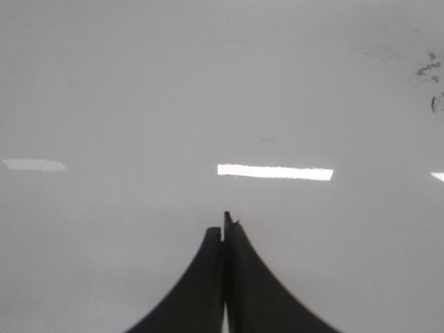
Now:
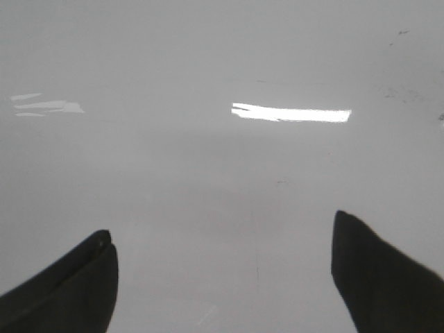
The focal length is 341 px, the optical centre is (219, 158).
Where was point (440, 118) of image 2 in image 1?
[417, 73]
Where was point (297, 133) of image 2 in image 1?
[279, 90]
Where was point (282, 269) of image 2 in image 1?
[269, 234]
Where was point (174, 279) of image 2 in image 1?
[149, 251]
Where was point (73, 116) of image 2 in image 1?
[50, 79]
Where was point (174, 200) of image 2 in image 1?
[152, 162]
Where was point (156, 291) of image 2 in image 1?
[128, 266]
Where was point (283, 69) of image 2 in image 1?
[264, 30]
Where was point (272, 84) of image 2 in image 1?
[253, 45]
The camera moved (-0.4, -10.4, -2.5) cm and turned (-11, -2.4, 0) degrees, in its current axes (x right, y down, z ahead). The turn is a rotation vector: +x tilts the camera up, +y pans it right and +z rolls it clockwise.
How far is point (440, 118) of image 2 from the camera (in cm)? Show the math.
In image 1: (417, 73)
Lens distortion: small
Corrected for the turn = (417, 73) rotated by (11, 2.4, 0) degrees = (452, -4)
Disparity in y = -4 - 118 = -122 px
Pixels from centre = -4 - 158 = -162 px
Depth = (focal length * move down - pixels from centre * move ahead) / disparity = (341 * (-10.4) - (-162) * (-2.5)) / (-122) = (-3546.4 - 405) / (-122) = -3951.4 / (-122) = 32.4 cm
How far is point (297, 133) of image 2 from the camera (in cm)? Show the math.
In image 1: (279, 90)
Lens distortion: small
Corrected for the turn = (279, 90) rotated by (11, 2.4, 0) degrees = (298, 17)
Disparity in y = 17 - 133 = -116 px
Pixels from centre = 17 - 158 = -141 px
Depth = (focal length * move down - pixels from centre * move ahead) / disparity = (341 * (-10.4) - (-141) * (-2.5)) / (-116) = (-3546.4 - 352.5) / (-116) = -3898.9 / (-116) = 33.6 cm
